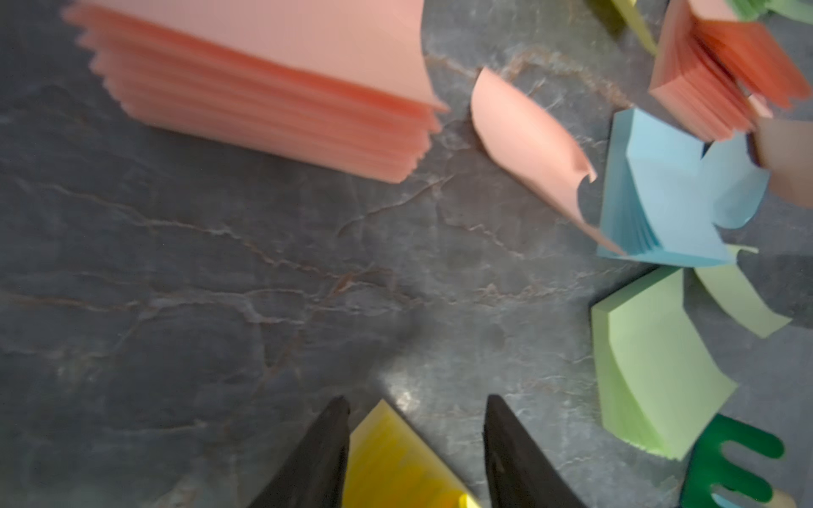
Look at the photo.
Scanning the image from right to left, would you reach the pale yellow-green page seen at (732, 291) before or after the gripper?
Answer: before
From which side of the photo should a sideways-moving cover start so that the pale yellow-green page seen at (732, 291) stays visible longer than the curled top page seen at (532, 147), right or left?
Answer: left
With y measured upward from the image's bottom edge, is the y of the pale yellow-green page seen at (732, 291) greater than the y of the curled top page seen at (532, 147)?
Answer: no
